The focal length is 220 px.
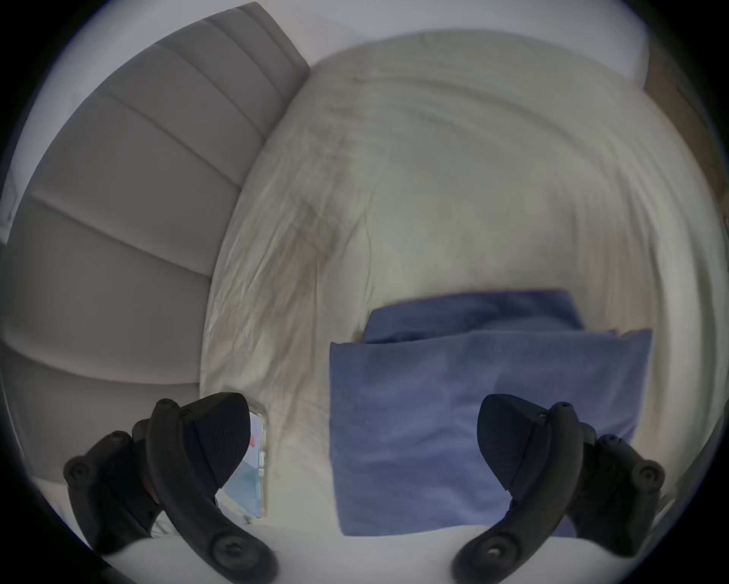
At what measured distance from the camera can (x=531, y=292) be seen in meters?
0.134

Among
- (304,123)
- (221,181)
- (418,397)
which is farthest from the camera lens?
(304,123)

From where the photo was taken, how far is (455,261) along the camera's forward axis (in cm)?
16.5

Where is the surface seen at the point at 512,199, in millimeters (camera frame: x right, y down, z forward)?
(132, -84, 153)

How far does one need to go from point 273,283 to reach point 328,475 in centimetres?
21.9

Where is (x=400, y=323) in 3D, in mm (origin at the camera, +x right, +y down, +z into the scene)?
(28, 25, 170)

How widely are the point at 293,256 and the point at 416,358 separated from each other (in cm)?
17.0

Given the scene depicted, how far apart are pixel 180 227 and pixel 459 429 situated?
39.9cm

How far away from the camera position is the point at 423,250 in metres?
0.177

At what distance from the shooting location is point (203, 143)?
0.761 ft

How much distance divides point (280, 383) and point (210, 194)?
30.6 cm

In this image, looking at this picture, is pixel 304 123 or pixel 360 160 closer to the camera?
pixel 360 160

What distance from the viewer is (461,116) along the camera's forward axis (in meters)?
0.188

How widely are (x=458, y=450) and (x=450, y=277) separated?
13.9 cm

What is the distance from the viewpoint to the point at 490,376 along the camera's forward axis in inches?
5.16

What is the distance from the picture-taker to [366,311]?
18.5cm

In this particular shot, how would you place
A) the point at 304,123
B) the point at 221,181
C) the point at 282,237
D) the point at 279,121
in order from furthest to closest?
the point at 279,121, the point at 304,123, the point at 221,181, the point at 282,237

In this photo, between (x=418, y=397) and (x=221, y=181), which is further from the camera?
(x=221, y=181)

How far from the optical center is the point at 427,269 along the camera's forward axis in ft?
0.565

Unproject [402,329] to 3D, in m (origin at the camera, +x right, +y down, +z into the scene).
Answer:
(0.030, 0.029, 0.168)

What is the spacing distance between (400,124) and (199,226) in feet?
1.044

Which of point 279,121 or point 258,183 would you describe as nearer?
point 258,183

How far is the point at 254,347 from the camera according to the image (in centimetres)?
22.9
